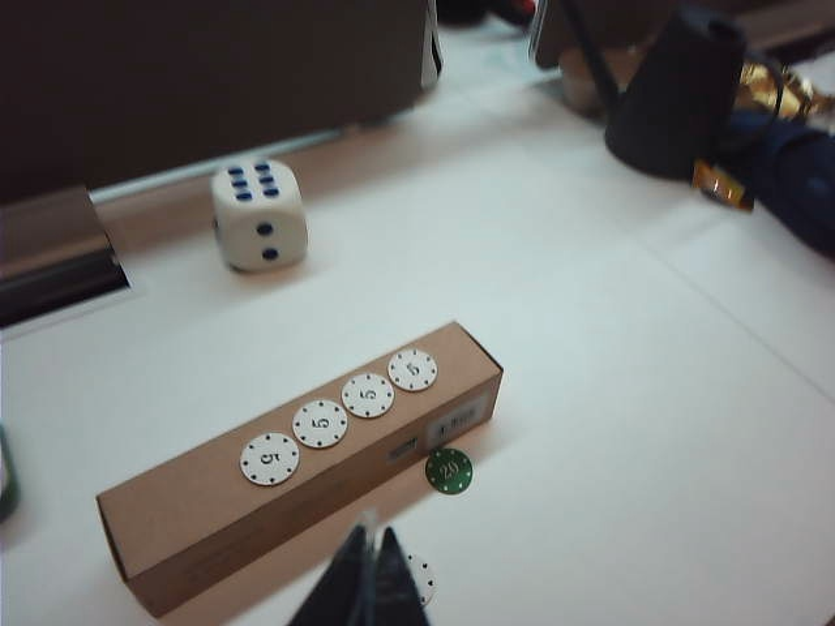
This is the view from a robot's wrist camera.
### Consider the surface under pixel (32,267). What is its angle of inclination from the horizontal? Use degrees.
About 2 deg

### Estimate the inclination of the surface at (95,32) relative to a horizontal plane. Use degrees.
About 87 deg

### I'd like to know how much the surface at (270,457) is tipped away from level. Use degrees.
About 1 deg

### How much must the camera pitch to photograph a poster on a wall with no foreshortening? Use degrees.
About 49 deg

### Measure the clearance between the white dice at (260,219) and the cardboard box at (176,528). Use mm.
About 185 millimeters

